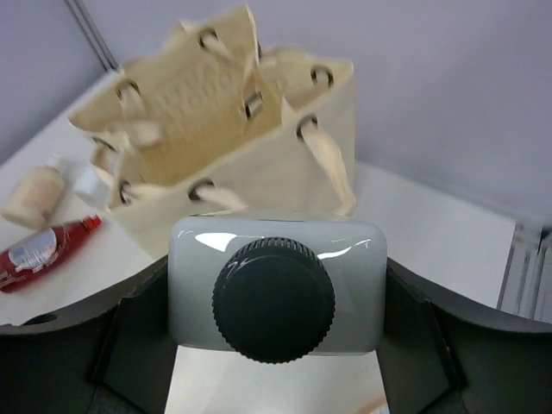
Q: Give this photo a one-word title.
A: Tote
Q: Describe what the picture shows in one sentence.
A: A gripper holds a pale object with a ridged black cap in front of a cream tote bag on a white surface, with a red bottle and a cream-coloured bottle lying to the left.
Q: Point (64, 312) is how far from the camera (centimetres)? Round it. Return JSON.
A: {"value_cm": 8}
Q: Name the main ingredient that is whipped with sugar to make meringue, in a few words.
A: Egg whites
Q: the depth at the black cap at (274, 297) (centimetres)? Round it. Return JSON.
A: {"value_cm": 9}
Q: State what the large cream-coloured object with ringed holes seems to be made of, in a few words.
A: Canvas or similar fabric
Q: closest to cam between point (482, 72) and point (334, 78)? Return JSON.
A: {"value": "point (334, 78)"}
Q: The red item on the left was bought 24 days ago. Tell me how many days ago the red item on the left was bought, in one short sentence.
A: It was bought 24 days ago.
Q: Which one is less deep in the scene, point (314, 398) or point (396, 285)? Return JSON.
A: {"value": "point (396, 285)"}
